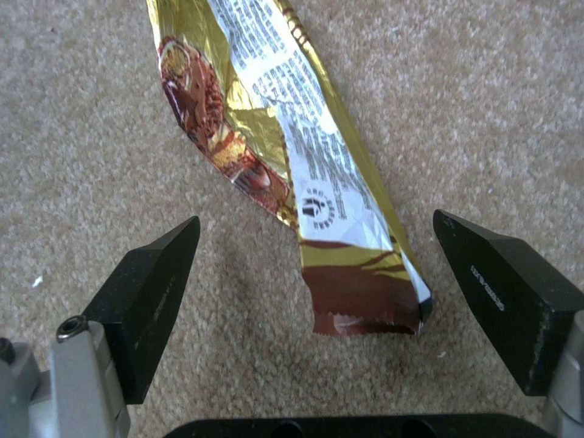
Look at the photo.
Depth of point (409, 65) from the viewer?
6.2 inches
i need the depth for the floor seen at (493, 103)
5.9 inches
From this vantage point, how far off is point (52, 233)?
6.0 inches
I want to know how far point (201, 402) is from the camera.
5.1 inches
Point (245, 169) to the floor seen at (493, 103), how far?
5.0 inches
